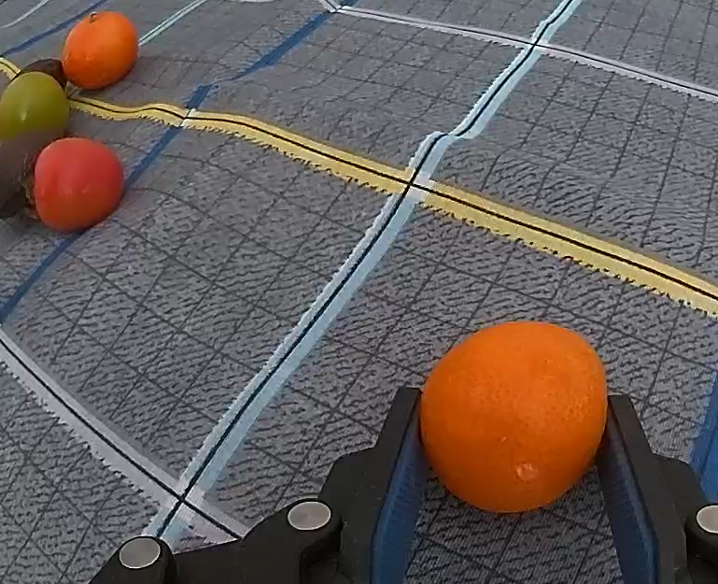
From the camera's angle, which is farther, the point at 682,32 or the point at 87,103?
the point at 87,103

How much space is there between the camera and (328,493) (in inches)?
3.63

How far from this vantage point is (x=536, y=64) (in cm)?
21.3

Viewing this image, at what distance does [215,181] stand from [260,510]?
0.115 metres

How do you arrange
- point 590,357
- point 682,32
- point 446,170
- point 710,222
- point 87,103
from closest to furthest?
point 590,357, point 710,222, point 446,170, point 682,32, point 87,103

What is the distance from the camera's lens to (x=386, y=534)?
0.083m

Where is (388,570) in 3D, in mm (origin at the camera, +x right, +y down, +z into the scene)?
(2, 42, 80)

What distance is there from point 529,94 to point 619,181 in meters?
0.055

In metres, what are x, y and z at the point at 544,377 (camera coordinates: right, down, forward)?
(0.034, 0.016, 0.101)

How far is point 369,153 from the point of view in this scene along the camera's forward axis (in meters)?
0.192

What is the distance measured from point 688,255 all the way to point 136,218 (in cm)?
18.1

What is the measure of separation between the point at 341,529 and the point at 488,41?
0.699 feet

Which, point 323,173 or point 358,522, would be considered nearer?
point 358,522

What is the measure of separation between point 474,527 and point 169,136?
0.600 feet

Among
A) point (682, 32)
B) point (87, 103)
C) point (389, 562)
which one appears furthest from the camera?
point (87, 103)

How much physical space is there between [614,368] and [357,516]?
3.13 inches

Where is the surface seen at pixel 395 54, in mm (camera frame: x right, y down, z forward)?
(12, -100, 231)

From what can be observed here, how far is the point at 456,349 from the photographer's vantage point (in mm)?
114

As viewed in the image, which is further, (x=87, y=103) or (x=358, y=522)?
(x=87, y=103)

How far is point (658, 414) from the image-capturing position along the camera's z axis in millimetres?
121

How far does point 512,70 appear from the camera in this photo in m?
0.212

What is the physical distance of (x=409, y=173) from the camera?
18.3 cm

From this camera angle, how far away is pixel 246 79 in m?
0.236
